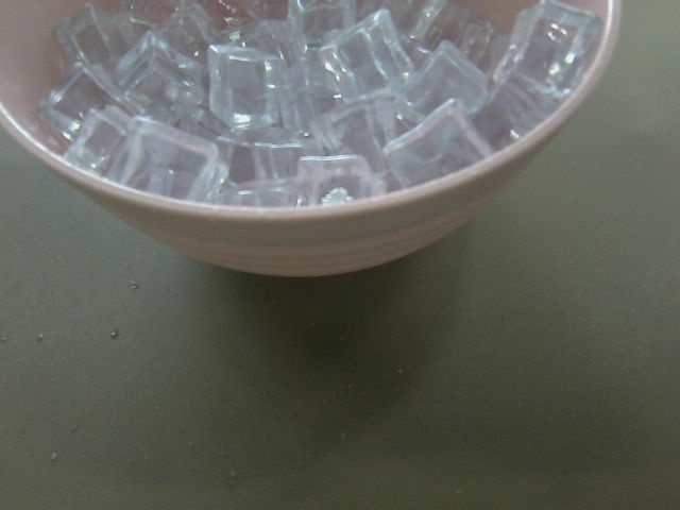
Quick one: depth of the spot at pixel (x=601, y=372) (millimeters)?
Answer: 189mm
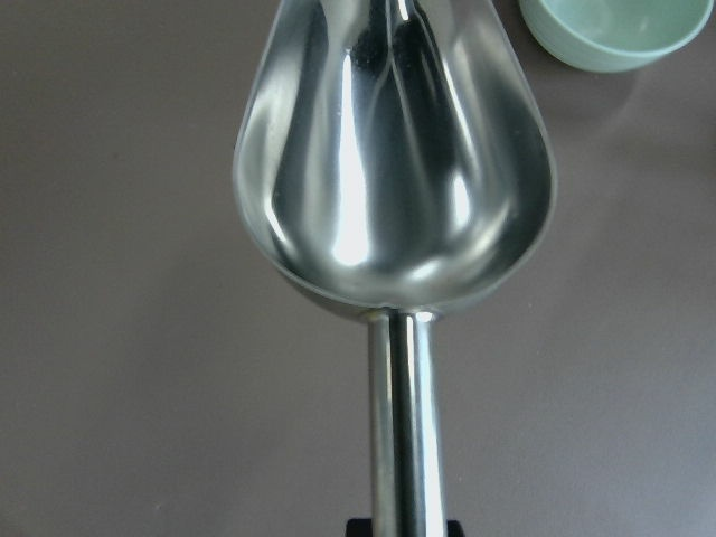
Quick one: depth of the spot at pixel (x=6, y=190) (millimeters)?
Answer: 329mm
